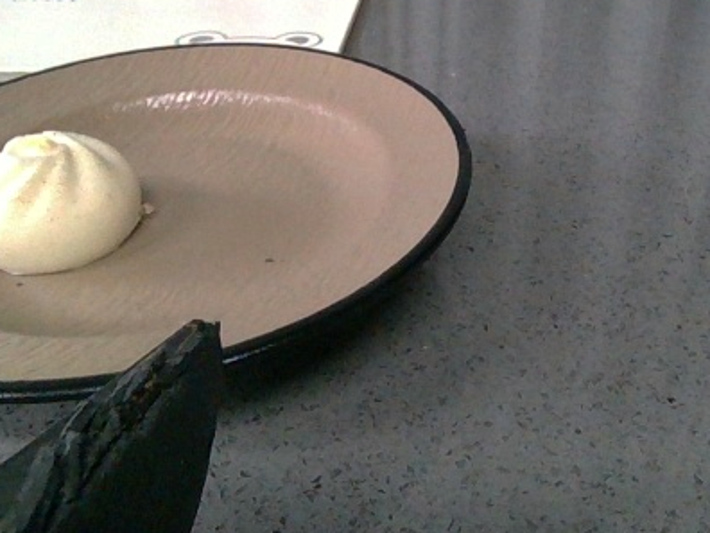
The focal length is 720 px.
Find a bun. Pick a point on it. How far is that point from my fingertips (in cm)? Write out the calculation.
Where the fingertips would meet: at (494, 343), depth ≈ 10.0 cm
Bun: at (49, 203), depth ≈ 23.7 cm
Forward = object depth - fingertip depth = 23.7 - 10.0 = 13.7 cm
Right of the fingertips ≈ -13.8 cm
Down from the fingertips ≈ -1.6 cm
Total distance = √(forward² + right² + down²) = √(13.7² + (-13.8)² + (-1.6)²) = 19.5 cm
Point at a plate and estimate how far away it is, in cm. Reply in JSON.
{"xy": [312, 155], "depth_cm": 31.2}
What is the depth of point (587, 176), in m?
0.350
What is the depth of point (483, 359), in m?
0.240
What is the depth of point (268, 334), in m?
0.185
